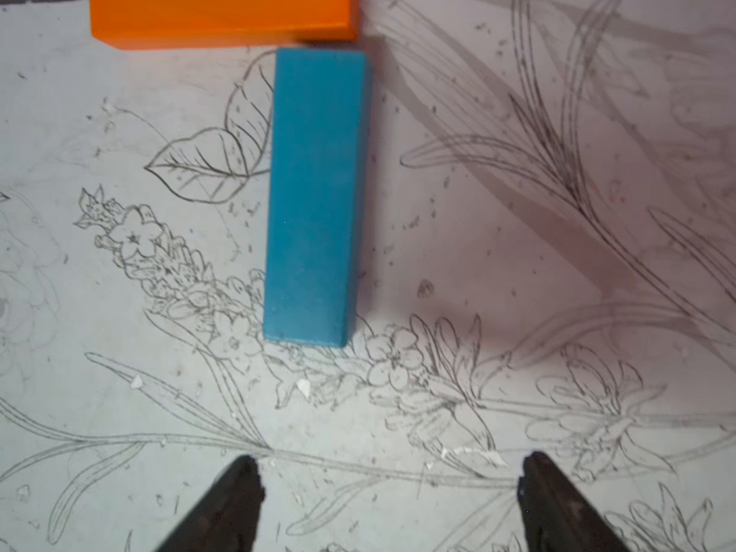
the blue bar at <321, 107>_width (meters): 0.030
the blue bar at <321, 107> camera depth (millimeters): 129
